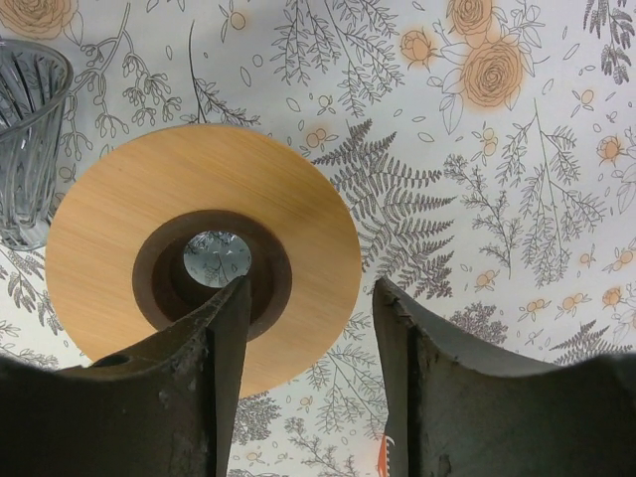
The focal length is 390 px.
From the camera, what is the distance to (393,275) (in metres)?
0.295

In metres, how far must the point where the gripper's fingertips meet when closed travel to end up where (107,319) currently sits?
0.080

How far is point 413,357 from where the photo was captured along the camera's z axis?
0.093 m

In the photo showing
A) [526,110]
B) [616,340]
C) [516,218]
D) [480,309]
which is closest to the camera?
[526,110]

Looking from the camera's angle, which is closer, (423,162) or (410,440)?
(410,440)

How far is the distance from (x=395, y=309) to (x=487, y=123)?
0.203 meters

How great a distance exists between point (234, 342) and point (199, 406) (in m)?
0.036

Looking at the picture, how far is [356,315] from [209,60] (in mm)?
203

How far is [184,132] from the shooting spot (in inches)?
5.17

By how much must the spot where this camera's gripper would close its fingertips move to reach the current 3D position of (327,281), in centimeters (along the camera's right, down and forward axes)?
(0.7, 0.0, 1.3)

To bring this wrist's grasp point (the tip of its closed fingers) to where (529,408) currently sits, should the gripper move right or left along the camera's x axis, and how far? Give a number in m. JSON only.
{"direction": "right", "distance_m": 0.029}

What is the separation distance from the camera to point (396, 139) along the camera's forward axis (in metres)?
0.256

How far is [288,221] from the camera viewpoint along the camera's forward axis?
0.150 metres

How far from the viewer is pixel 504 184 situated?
0.283 meters

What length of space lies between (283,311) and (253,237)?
3.5cm

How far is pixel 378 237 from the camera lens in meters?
0.280

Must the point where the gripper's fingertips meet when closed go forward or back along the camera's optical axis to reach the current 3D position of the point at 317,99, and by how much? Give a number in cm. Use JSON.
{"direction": "forward", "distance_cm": 8.8}

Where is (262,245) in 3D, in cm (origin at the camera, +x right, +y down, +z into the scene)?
(-2.2, 0.2, 15.7)

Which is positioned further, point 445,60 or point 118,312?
point 445,60

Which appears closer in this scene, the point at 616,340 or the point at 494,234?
the point at 494,234

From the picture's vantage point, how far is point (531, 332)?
34.3 cm

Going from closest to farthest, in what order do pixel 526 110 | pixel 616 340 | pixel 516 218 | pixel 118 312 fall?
pixel 118 312
pixel 526 110
pixel 516 218
pixel 616 340

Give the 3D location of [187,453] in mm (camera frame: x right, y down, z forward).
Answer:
(-26, 43, 78)

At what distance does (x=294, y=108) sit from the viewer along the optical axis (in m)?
0.237

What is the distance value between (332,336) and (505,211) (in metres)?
0.190

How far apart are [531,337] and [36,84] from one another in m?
0.406

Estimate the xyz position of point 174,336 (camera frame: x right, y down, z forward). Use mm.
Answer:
(-33, 22, 90)
